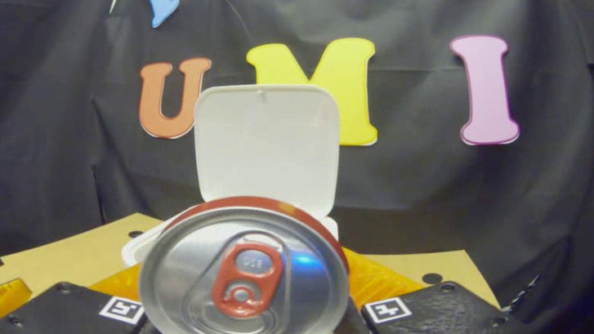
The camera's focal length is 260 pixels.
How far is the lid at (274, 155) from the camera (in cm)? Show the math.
Physical size ≈ 18.6 cm
Edge pixels: (195, 155), (338, 155)
Size in pixels = 338 − 195 = 143 px
Distance = focal length × physical size ÷ size in pixels = 260 × 18.6 ÷ 143 = 33.8 cm
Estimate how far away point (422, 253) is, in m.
0.546
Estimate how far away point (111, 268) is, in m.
0.508
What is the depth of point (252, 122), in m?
0.324
